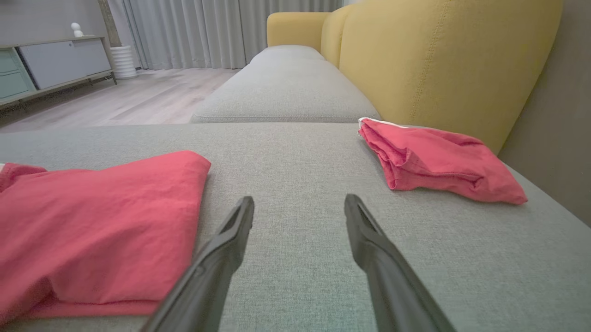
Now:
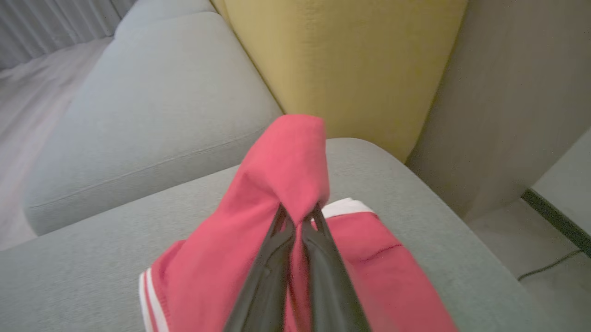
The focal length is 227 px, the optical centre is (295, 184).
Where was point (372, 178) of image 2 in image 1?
hidden
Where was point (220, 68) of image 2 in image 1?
[339, 84]
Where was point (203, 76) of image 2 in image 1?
[327, 85]
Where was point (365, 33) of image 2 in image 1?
[467, 60]
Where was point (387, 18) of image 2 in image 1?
[485, 54]
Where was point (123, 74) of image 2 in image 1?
[266, 75]
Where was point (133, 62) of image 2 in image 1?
[272, 72]
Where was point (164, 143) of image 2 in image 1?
[299, 107]
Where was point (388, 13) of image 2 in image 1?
[486, 51]
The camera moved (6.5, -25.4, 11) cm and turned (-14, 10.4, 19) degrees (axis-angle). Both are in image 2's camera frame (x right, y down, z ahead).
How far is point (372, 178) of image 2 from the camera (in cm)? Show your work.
Match in image 1: hidden, so can't triangulate
Estimated depth ≈ 29.8 cm
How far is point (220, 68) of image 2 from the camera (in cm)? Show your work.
Match in image 1: (339, 84)
Lens distortion: small
With the camera's turn undone = (339, 84) rotated by (14, -10.4, -19) degrees = (251, 6)
Shift in y = 6 - 68 = -62 px
Pixels from centre = 6 - 184 = -178 px
Depth = (focal length · move down - pixels from centre · move ahead) / shift = (227 · (-25.4) - (-178) · 11) / (-62) = (-5765.8 - (-1958)) / (-62) = -3807.8 / (-62) = 61.4 cm
